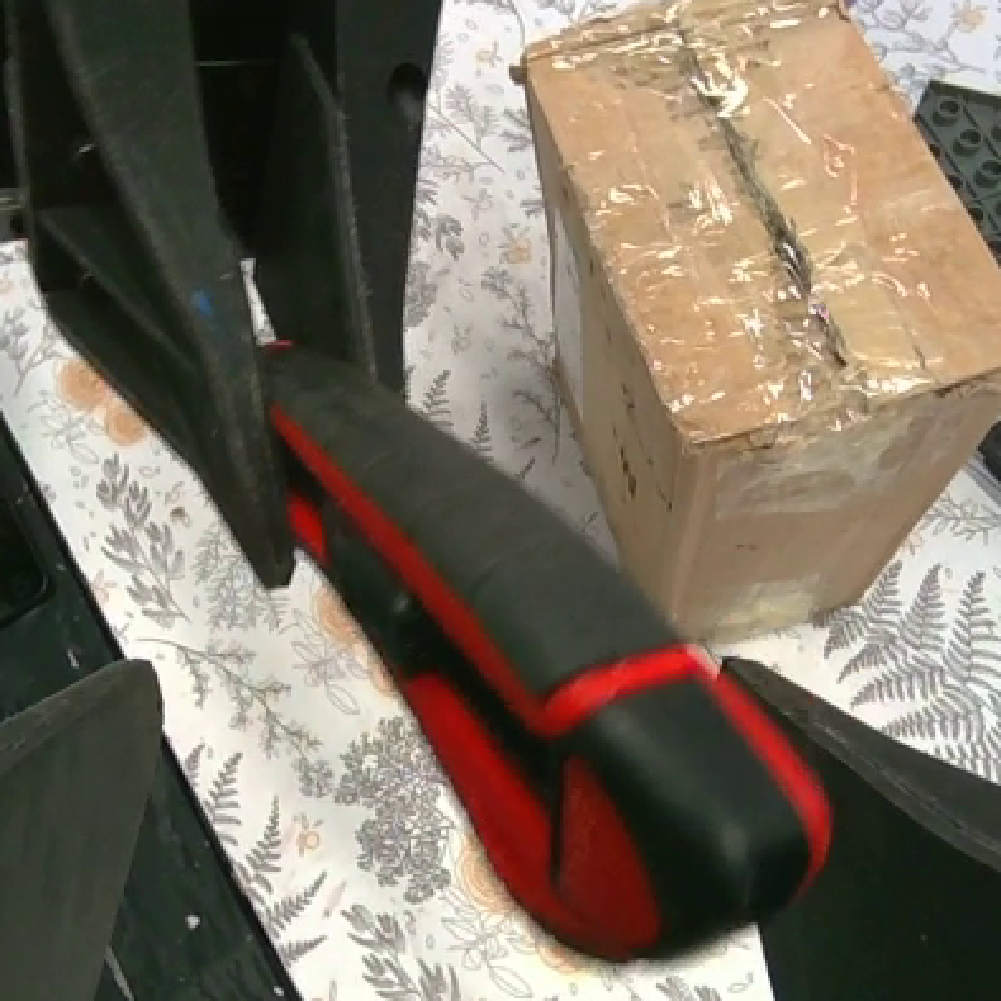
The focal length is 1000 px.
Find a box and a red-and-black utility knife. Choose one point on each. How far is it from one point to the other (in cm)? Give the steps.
Box: pixel (794, 338), depth ~ 28.6 cm
Red-and-black utility knife: pixel (650, 814), depth ~ 8.1 cm
Offset in the image plane ~ 11.8 cm
Depth offset = 28.6 - 8.1 = 20.5 cm
Distance = sqrt(offset in the image plane**2 + depth offset**2) = sqrt(11.8**2 + 20.5**2) = 23.7 cm
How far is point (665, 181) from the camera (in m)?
0.313
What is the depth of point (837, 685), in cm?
46.1
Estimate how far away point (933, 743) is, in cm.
44.7
